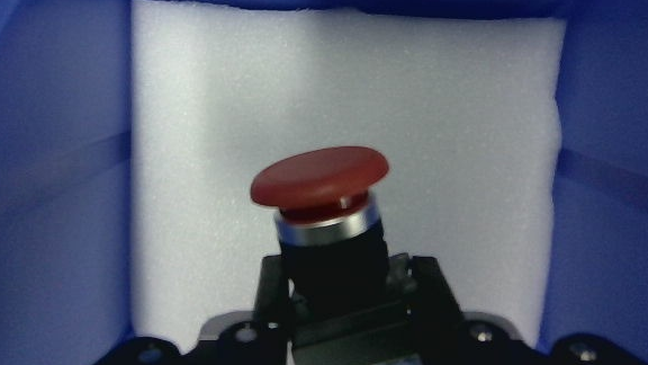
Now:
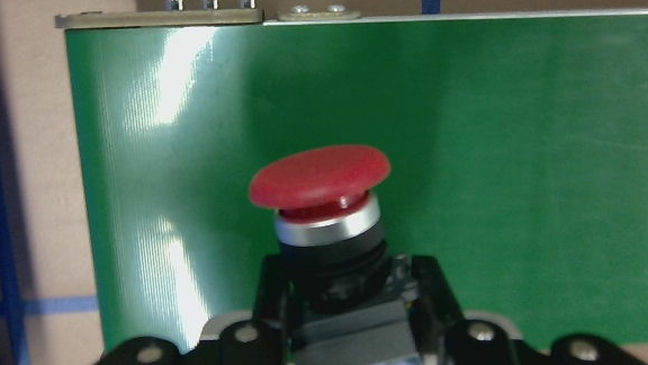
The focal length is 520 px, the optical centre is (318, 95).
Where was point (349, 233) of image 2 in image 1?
moved
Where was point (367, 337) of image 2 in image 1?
moved
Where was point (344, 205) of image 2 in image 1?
moved
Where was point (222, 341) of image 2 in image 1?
on the gripper
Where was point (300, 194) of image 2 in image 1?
moved
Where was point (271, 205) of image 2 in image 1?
moved
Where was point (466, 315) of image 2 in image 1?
on the gripper
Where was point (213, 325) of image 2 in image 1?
on the gripper
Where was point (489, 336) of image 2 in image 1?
on the gripper
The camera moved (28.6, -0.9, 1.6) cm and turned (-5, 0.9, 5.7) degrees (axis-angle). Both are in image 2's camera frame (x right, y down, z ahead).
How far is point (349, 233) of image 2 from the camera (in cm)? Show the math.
Match in image 1: it moved, so can't triangulate
Depth ~ 14.2 cm
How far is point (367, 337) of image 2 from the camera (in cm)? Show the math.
Match in image 1: it moved, so can't triangulate
Depth ~ 13.3 cm
